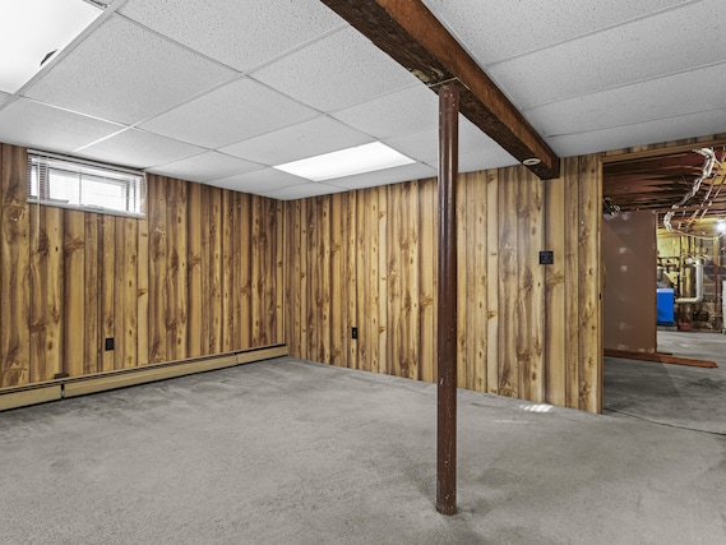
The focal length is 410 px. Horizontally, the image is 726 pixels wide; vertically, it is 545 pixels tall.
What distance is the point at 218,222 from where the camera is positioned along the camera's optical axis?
5.00 meters

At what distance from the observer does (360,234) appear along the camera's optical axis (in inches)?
198

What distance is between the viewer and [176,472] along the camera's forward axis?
91.7 inches

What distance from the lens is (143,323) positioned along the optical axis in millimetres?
4342

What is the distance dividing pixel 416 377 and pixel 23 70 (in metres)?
3.99

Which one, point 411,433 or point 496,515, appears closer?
point 496,515

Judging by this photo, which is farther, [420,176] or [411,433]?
[420,176]

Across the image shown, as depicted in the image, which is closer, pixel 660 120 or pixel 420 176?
pixel 660 120

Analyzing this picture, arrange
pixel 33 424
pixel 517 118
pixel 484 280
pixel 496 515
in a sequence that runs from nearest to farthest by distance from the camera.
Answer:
pixel 496 515, pixel 517 118, pixel 33 424, pixel 484 280

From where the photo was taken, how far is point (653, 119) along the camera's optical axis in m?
2.71

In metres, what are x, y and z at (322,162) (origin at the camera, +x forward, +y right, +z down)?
(3.90, -0.38, -1.04)

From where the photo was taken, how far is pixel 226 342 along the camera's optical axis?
200 inches

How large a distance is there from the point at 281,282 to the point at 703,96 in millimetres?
4761

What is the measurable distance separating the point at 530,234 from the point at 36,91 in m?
3.78

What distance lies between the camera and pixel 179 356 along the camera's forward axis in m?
4.63

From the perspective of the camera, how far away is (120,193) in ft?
13.7

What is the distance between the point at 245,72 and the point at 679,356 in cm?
660

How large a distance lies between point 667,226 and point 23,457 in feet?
33.9

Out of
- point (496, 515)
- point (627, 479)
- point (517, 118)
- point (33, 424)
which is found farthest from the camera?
point (33, 424)

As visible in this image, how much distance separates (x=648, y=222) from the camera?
6.09 m

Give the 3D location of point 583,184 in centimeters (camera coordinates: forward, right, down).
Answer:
(352, 192, -76)

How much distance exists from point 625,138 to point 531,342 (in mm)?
1854

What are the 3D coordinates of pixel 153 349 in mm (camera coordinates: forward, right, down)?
(4414, -2221, 812)
